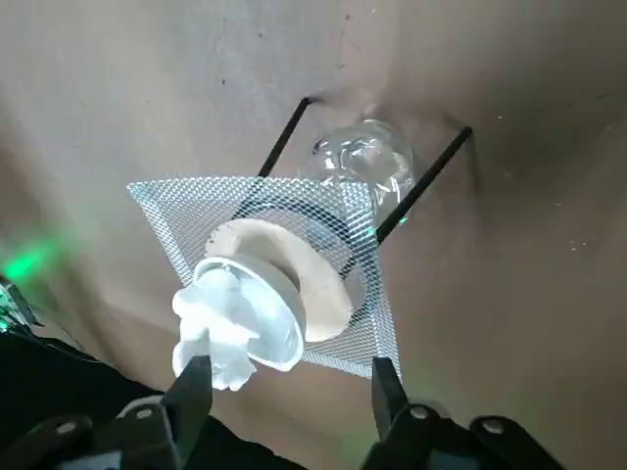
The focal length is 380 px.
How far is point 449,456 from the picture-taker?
0.092 meters

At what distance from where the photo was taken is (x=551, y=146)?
0.714 feet

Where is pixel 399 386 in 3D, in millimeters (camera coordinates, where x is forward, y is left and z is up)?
(120, -27, -48)

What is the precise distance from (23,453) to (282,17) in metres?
0.245

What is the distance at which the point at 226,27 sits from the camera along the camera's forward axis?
0.843 feet

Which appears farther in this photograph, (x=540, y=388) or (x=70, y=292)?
(x=70, y=292)

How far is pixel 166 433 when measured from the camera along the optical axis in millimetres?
93

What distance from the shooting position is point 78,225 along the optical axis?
52.2 centimetres

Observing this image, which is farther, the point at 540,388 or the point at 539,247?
the point at 540,388

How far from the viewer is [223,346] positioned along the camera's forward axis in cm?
15.5

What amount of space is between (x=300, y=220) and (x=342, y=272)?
0.100 ft

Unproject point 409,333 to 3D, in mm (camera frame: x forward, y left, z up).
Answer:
(368, -92, -94)

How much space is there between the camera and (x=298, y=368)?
50.3cm

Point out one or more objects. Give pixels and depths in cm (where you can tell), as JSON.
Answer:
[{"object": "modeling clay sample", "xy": [217, 334], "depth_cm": 15.4}, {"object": "crucible", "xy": [278, 311], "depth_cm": 16.0}, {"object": "square mesh stand", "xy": [186, 211]}, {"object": "clear glass vessel", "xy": [362, 157]}]

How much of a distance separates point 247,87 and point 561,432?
423mm

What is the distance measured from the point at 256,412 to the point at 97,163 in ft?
1.587

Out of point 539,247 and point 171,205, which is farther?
point 539,247

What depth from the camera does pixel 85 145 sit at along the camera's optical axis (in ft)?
1.327
